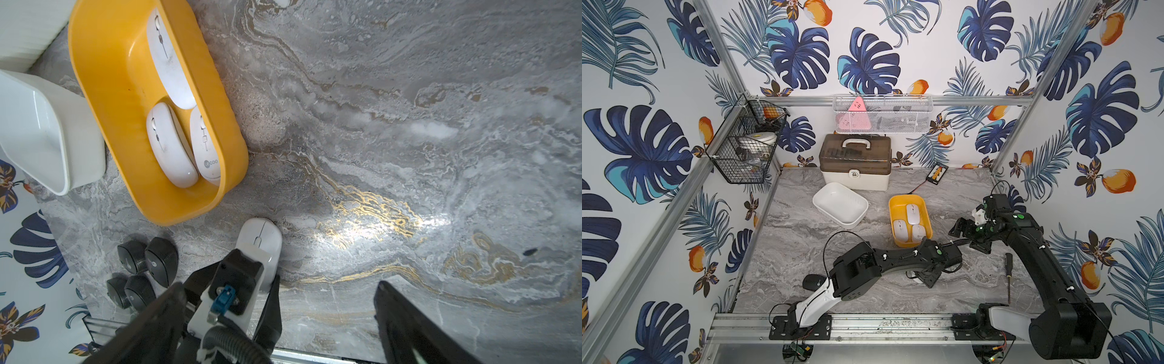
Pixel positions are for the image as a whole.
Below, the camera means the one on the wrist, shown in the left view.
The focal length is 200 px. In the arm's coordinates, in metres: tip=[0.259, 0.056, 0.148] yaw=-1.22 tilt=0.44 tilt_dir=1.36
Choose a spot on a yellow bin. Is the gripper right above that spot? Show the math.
Yellow bin: pixel (104, 95)
Going straight down, the gripper lands at: (333, 198)
Error right in the picture ≈ -0.296 m
Error up in the picture ≈ 0.107 m
Picture right, in the arm's axes = (cos(yaw), sin(yaw)) = (cos(-1.22), sin(-1.22)) = (0.344, -0.939)
Picture up, in the arm's axes = (-sin(yaw), cos(yaw)) = (0.939, 0.344)
Move = error right · picture right + error up · picture up = -0.296 · (0.344, -0.939) + 0.107 · (0.939, 0.344) = (-0.001, 0.315) m
Goal = tip + move = (0.259, 0.056) + (-0.001, 0.315) = (0.258, 0.371) m
Length of the move = √((-0.001)² + 0.315²) = 0.315 m
Lined up (within 0.02 m)? 0.315 ≥ 0.02, so no
